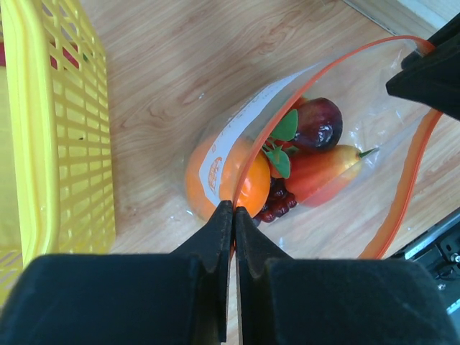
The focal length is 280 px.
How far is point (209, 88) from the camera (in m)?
0.375
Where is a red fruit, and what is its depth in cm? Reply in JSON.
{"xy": [320, 126], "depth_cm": 24.6}
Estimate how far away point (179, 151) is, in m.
0.377
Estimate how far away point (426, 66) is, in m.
0.163
